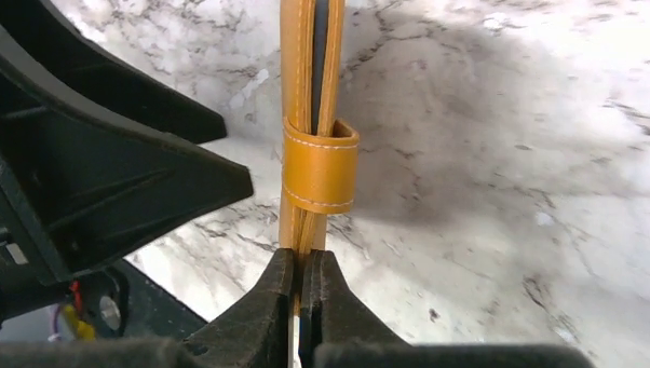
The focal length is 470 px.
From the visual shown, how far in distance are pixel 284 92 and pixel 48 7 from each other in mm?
129

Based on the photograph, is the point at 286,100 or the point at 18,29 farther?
the point at 18,29

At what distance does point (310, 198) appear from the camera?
13.0 cm

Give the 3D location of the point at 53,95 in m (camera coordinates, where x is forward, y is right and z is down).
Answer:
(0.144, -0.083, -0.027)

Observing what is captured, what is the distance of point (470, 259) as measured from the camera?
19.2cm

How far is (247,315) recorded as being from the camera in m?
0.089

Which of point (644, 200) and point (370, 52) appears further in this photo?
point (370, 52)

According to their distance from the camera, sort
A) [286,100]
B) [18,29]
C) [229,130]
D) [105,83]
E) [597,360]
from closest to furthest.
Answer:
1. [286,100]
2. [597,360]
3. [18,29]
4. [105,83]
5. [229,130]

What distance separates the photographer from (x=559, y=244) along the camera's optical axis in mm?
169

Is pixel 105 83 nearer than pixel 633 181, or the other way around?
pixel 633 181

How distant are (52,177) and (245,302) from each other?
0.103m

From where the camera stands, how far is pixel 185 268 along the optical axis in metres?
0.321

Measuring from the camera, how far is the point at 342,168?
129 millimetres

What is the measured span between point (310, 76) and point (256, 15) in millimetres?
130

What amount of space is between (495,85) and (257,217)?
0.148m

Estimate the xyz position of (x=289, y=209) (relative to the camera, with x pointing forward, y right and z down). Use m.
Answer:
(0.138, -0.010, 0.008)

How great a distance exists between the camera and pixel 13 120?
0.479ft

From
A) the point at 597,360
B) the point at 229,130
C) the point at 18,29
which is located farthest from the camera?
the point at 229,130

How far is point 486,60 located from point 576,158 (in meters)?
0.048

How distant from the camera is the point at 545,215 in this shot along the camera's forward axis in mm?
170

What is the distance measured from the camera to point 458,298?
7.79 inches

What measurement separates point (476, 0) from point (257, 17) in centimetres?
11.4

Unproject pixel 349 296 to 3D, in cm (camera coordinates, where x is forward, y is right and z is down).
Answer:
(10.1, 0.5, 2.4)
